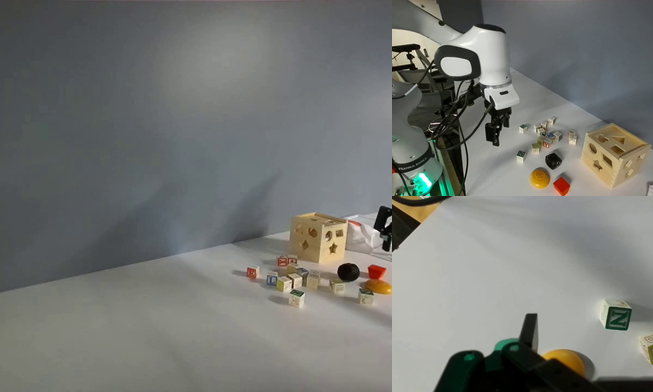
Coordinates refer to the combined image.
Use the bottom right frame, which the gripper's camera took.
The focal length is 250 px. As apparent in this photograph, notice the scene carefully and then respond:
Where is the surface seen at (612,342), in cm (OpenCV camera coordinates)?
(12.3, 6.7, 33.2)

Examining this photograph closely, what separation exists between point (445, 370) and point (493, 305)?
22.1 centimetres

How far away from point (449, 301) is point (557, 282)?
0.447 feet

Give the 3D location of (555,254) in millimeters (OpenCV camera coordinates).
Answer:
(41, -48, 304)

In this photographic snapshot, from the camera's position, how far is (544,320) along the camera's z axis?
0.328 m

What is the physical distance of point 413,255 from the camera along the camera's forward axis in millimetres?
316

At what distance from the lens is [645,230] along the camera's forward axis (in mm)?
288

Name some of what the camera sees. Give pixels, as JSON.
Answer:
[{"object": "yellow dome", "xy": [565, 360]}]

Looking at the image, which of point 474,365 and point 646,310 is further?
point 646,310

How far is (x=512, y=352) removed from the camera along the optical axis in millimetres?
115

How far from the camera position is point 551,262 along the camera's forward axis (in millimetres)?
307

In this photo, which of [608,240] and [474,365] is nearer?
[474,365]

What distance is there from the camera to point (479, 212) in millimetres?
296

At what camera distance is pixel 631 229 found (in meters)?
0.289

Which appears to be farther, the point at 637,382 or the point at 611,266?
the point at 611,266

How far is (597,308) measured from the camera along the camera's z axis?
0.319 m

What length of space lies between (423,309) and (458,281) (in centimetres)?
5.7

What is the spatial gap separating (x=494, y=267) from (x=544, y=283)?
6.4cm
